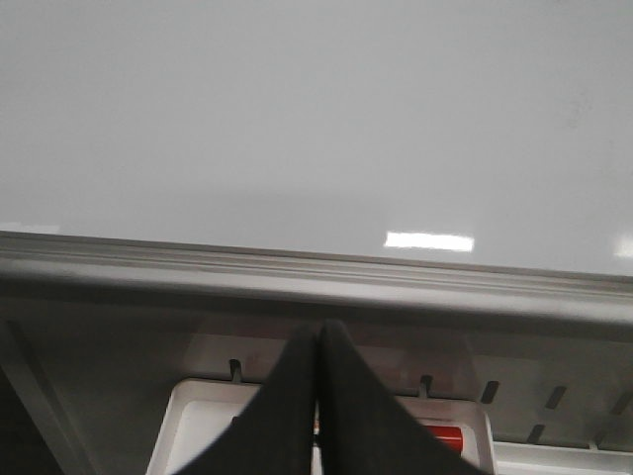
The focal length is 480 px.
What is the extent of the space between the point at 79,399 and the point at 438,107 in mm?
329

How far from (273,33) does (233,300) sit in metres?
0.116

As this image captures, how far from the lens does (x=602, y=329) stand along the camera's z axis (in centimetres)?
19.8

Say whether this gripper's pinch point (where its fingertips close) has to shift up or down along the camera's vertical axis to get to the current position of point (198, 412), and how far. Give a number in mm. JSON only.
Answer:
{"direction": "down", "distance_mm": 88}

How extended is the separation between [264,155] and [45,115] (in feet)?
0.317

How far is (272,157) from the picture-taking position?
8.19 inches

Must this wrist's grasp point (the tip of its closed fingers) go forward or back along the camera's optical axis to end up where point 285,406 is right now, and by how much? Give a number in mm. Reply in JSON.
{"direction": "back", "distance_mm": 39}

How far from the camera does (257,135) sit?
8.18 inches

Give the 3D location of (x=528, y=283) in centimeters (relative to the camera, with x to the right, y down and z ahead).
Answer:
(8.4, 2.3, 19.6)

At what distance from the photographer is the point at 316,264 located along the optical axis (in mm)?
202

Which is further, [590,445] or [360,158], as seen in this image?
[590,445]

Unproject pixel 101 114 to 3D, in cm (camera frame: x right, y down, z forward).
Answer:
(-9.5, -4.9, 21.1)

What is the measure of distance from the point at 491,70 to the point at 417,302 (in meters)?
0.104

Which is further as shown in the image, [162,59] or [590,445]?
[590,445]

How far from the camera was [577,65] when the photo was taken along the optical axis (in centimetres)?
21.0

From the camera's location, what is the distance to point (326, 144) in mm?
207

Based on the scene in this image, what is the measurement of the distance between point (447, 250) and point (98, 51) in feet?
0.565

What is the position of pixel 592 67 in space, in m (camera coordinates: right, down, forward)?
(0.117, -0.069, 0.210)

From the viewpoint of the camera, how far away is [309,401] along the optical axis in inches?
3.16

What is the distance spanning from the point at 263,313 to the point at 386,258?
59 millimetres

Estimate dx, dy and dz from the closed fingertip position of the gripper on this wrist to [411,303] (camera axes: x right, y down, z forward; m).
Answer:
(0.037, -0.001, 0.080)

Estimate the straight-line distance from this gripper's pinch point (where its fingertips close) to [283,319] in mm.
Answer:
100

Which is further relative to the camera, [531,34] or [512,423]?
[512,423]

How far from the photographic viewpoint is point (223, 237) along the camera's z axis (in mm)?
207

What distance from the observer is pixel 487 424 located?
0.305 m
